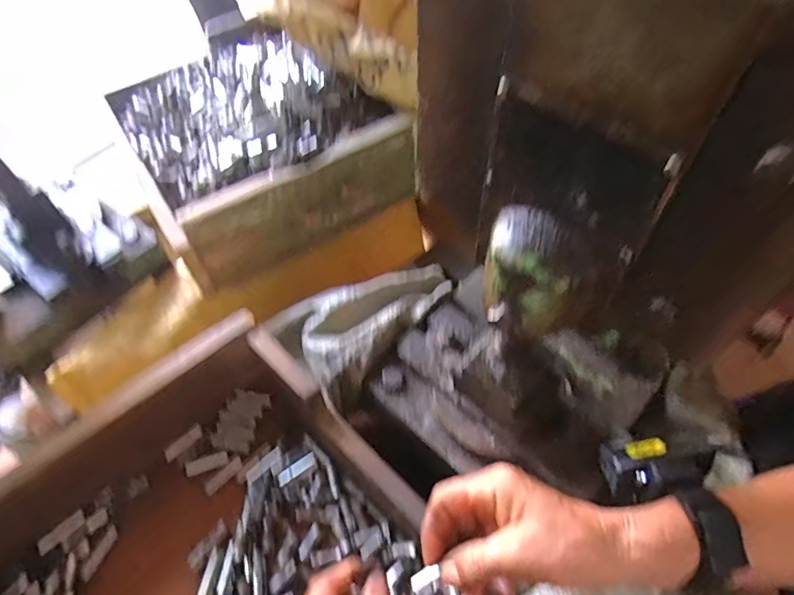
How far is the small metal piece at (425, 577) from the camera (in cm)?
31.5
